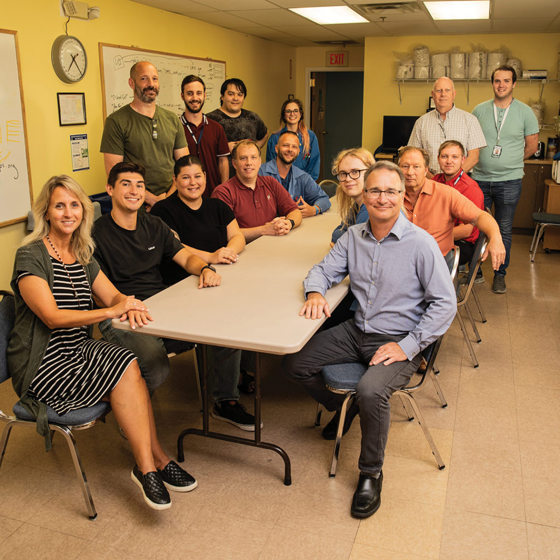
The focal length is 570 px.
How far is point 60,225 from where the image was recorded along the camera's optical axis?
219 centimetres

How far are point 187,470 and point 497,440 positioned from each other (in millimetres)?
1409

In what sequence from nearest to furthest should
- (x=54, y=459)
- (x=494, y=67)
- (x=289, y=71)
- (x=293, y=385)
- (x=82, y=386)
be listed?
(x=82, y=386) → (x=54, y=459) → (x=293, y=385) → (x=494, y=67) → (x=289, y=71)

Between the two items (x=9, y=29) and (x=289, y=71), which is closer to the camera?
(x=9, y=29)

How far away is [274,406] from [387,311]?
93 cm

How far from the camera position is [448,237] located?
10.7 ft

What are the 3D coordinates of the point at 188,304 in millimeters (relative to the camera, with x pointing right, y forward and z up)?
(-367, 2279, -97)

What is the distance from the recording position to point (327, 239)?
10.8ft

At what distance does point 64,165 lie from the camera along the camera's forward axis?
4352mm

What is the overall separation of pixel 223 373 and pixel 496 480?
130 centimetres

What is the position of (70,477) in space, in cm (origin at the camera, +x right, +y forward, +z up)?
(-88, 238, -83)

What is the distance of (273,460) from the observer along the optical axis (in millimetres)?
2508

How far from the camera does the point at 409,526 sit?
208 centimetres

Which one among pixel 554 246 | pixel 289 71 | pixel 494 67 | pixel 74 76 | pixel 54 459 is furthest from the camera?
pixel 289 71

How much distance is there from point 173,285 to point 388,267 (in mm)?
998

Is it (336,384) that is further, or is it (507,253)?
(507,253)

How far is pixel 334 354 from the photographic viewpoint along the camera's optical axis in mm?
2404

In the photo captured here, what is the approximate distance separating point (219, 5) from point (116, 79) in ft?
4.05

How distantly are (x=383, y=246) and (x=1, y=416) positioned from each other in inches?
62.5

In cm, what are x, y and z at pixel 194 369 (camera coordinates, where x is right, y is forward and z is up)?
(-52, 344, -54)

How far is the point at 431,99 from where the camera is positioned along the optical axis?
7371 mm

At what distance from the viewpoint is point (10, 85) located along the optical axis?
376cm

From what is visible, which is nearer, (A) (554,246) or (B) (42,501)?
(B) (42,501)
